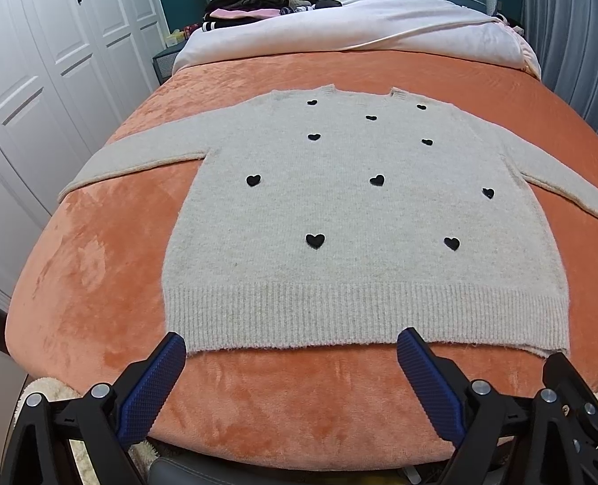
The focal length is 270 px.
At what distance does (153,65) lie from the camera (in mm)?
1426

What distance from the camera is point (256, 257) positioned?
28.2 centimetres

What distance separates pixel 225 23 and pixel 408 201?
1.006 m

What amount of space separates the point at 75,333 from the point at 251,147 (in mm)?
370

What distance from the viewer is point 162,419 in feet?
0.637

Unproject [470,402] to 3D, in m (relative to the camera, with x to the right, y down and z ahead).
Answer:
(0.052, 0.047, 0.060)

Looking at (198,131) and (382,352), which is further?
(198,131)

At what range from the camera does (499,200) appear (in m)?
0.304

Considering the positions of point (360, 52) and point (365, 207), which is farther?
point (360, 52)

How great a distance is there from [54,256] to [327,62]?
84.6 centimetres

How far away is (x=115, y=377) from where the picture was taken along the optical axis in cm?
20.9

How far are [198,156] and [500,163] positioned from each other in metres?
0.502

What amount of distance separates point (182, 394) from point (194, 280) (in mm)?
118

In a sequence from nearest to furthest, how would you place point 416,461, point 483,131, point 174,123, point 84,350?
point 416,461 < point 84,350 < point 483,131 < point 174,123

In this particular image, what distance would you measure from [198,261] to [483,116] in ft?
2.135

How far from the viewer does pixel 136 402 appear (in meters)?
0.063

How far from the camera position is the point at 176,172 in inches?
15.90

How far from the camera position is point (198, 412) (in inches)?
7.83

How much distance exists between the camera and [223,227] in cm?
31.1

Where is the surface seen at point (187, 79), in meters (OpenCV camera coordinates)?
(-0.363, -0.546, 0.739)

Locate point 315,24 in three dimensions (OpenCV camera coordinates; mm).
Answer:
(64, -772, 742)

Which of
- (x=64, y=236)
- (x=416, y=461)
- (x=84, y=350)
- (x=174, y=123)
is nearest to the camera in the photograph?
(x=416, y=461)

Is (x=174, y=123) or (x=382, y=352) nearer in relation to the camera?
(x=382, y=352)
